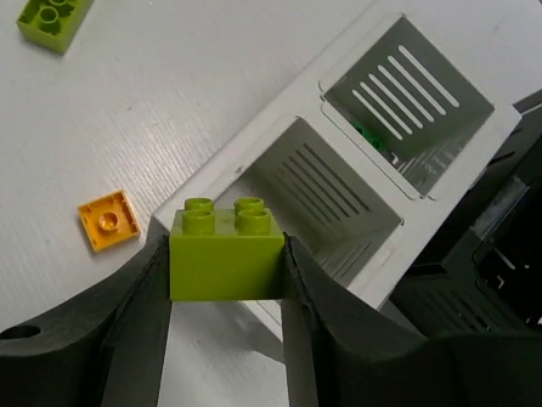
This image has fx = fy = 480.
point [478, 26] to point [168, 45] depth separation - 3.4 in
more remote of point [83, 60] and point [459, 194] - point [83, 60]
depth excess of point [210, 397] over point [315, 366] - 9.8 in
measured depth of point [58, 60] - 13.4 in
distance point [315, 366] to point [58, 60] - 13.3 in
